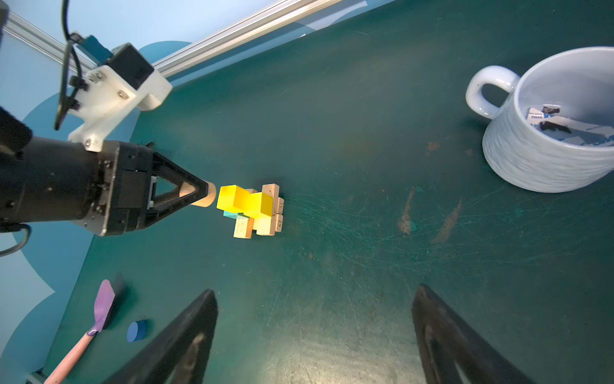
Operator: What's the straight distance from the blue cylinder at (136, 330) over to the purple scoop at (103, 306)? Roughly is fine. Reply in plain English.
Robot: Around 131mm.
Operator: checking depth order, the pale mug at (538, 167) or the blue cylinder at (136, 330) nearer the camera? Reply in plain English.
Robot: It's the pale mug.
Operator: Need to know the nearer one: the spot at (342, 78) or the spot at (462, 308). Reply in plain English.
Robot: The spot at (462, 308) is closer.
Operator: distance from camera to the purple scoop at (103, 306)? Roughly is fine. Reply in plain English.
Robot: 450mm.
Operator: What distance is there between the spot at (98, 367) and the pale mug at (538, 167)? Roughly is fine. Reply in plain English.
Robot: Looks like 749mm.
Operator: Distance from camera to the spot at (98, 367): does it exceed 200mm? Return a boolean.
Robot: true
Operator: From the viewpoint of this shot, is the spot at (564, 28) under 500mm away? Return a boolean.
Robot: true
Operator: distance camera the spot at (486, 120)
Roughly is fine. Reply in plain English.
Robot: 274mm from the camera.
